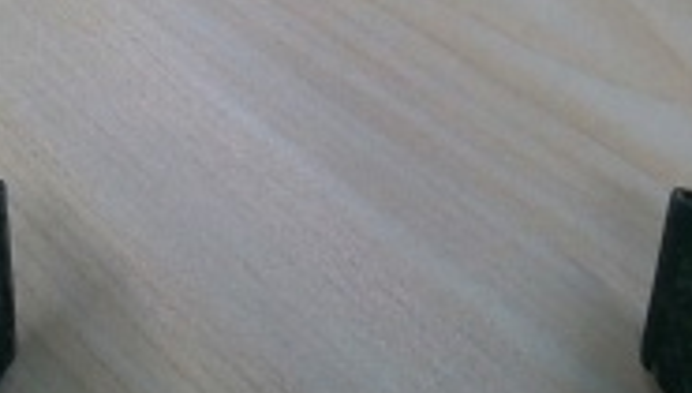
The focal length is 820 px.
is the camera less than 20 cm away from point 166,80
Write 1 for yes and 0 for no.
1
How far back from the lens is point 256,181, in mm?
114
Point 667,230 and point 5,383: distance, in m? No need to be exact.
0.08
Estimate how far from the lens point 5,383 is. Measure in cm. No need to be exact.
10
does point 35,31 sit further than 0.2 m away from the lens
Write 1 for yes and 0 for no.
0
